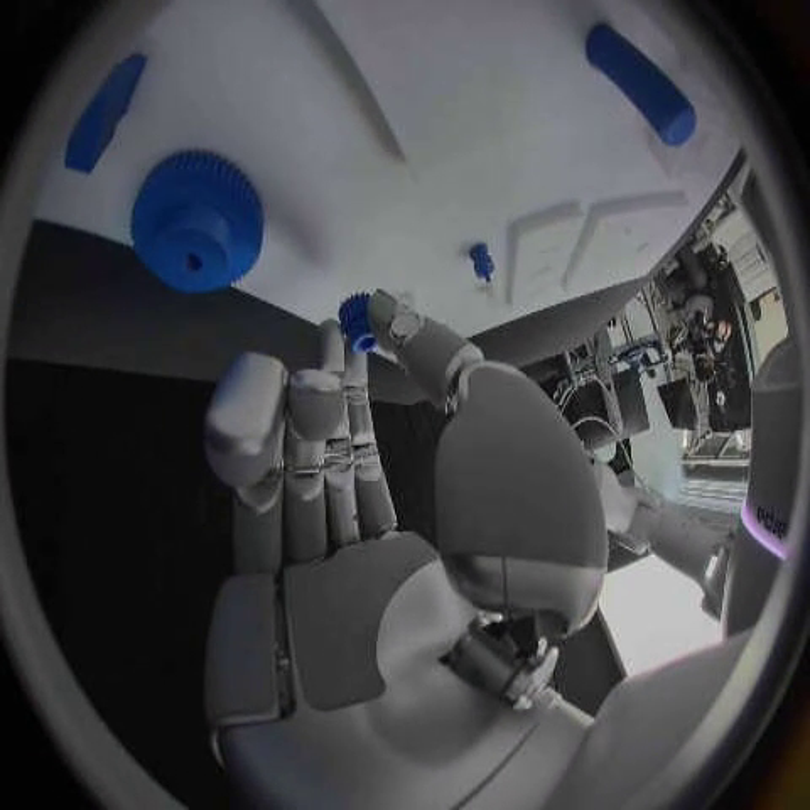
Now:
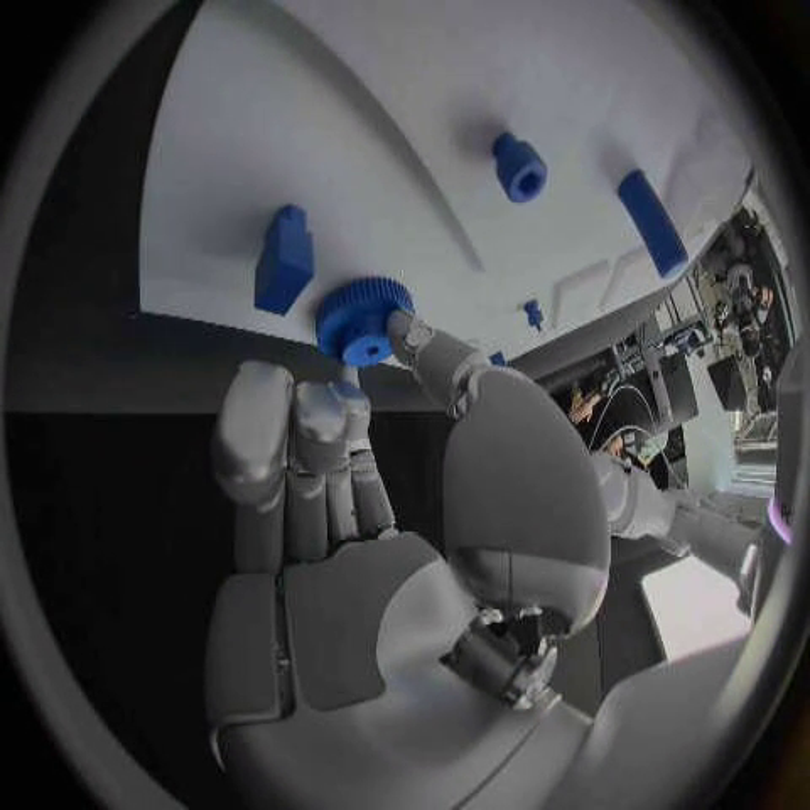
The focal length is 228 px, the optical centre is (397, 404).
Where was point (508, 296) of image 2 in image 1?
[449, 226]
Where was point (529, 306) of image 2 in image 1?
[475, 250]
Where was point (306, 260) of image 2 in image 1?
moved
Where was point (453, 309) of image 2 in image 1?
[368, 231]
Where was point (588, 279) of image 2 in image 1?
[552, 223]
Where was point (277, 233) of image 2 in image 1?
moved
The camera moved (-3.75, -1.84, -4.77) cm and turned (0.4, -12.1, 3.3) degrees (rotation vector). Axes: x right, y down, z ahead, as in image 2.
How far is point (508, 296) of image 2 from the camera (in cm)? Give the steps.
Same point in image 1: (449, 226)
Lens distortion: too large to triangulate
Depth ≈ 15.6 cm
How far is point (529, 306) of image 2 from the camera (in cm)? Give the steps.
Same point in image 1: (475, 250)
Lens distortion: too large to triangulate
Depth ≈ 16.9 cm
